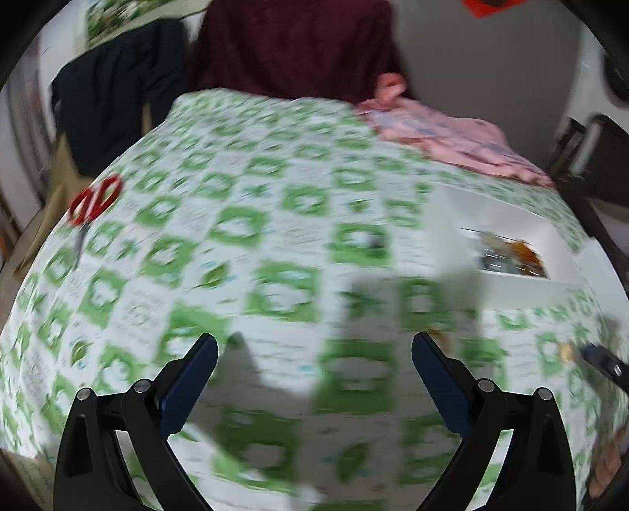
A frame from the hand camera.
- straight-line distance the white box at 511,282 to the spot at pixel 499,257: 0.076m
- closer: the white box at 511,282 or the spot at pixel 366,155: the white box at 511,282
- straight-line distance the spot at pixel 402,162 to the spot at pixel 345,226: 0.163m
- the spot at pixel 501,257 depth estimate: 0.184m
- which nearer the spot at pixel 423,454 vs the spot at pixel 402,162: the spot at pixel 423,454
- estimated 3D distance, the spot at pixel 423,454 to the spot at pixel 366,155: 0.306m
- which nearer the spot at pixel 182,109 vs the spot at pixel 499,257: the spot at pixel 499,257
